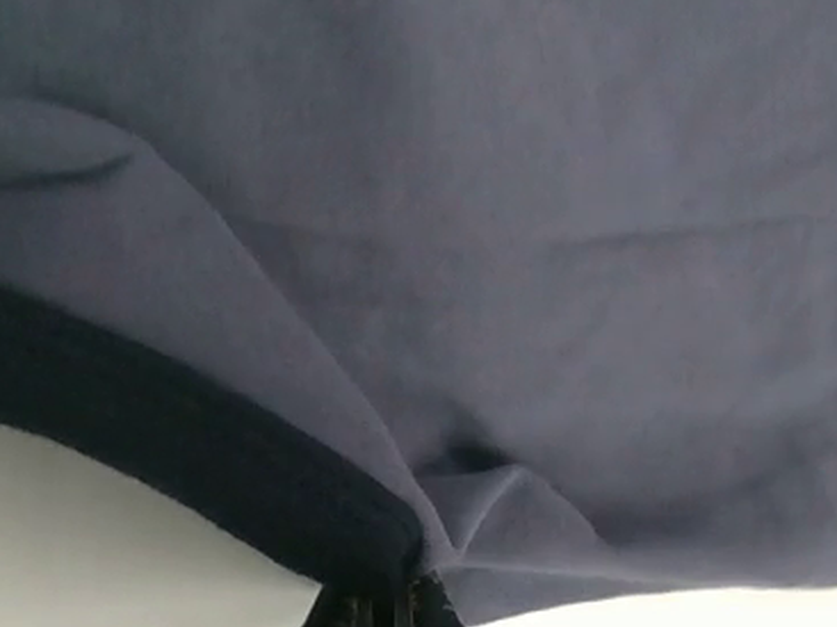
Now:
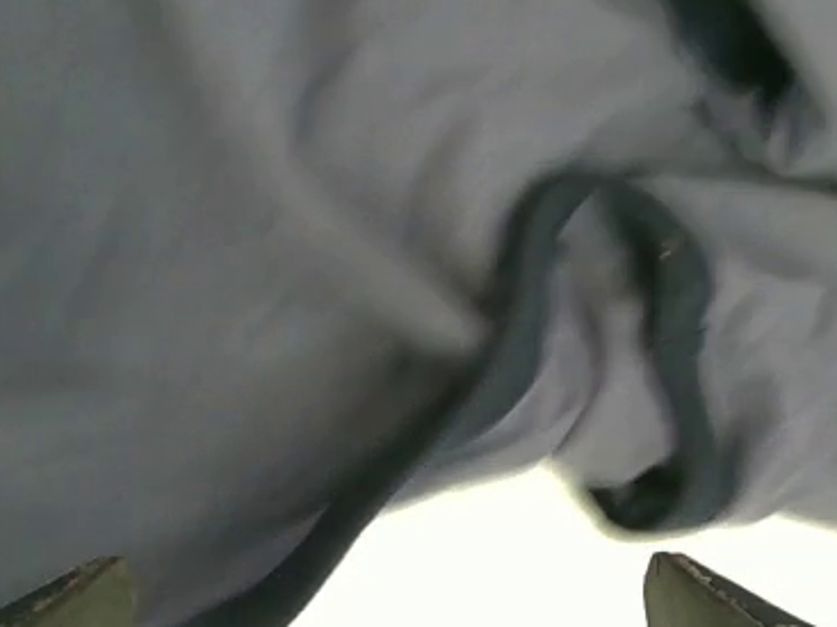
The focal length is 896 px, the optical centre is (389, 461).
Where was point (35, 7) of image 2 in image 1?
out of view
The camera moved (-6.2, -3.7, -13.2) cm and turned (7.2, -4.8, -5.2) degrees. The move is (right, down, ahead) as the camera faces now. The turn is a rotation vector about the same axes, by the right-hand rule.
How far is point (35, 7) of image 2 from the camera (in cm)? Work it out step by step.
Match in image 1: out of view, so can't triangulate
Estimated depth ≈ 19.5 cm
